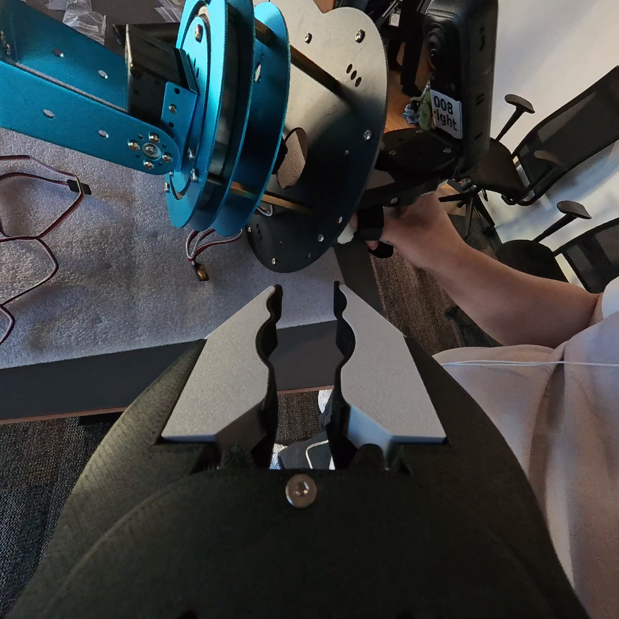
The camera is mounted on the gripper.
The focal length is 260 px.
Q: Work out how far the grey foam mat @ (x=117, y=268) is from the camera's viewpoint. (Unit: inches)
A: The distance between the lens and the grey foam mat @ (x=117, y=268) is 7.6 inches.
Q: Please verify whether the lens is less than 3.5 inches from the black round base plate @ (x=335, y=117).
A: no
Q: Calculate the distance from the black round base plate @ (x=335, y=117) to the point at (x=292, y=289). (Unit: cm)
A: A straight line from the black round base plate @ (x=335, y=117) to the point at (x=292, y=289) would be 12.5 centimetres long.
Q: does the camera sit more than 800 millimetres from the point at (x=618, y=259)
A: yes
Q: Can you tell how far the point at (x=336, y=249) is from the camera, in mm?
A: The estimated depth of the point at (x=336, y=249) from the camera is 264 millimetres.
